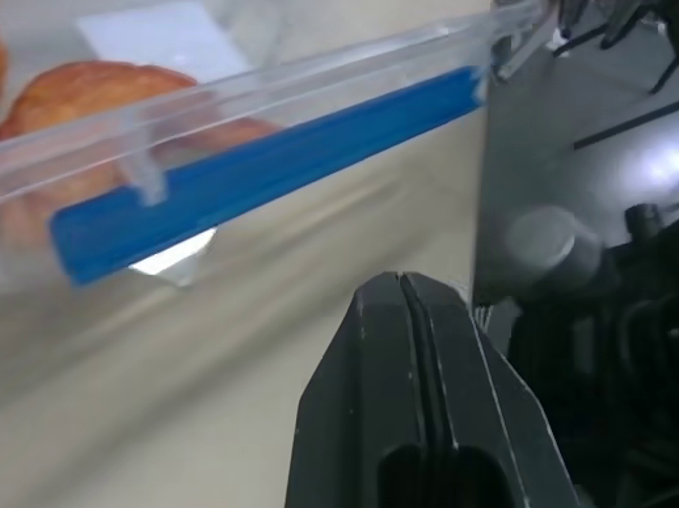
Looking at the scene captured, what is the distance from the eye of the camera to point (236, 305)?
21.9 cm

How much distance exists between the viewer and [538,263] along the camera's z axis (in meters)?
0.47

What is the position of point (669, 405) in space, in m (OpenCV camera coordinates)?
(0.215, 0.099, 0.323)

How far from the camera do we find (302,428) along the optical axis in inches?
2.53

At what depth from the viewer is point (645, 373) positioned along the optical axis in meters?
0.34

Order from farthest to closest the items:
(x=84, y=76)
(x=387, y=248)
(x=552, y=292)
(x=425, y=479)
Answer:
(x=552, y=292), (x=387, y=248), (x=84, y=76), (x=425, y=479)

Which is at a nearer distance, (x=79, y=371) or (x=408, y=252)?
(x=79, y=371)

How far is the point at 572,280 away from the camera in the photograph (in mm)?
454

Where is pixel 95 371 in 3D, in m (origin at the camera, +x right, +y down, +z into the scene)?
(-0.089, 0.043, 0.190)

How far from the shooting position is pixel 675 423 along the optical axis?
316mm

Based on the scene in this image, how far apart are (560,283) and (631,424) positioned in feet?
0.50

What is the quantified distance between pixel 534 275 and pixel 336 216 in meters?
0.28

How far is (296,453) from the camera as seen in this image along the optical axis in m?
0.06

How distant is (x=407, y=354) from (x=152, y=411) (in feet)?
0.50

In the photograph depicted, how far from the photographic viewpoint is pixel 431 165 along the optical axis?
0.944 feet

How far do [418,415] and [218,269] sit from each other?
0.17 metres

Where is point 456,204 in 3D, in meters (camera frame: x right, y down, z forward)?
(0.065, -0.027, 0.283)

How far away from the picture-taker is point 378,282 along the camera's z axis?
82 mm

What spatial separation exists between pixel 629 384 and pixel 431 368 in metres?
0.34

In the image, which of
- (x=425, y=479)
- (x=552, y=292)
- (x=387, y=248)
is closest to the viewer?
(x=425, y=479)

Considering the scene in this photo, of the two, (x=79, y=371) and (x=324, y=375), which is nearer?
(x=324, y=375)

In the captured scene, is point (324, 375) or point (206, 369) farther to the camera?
point (206, 369)
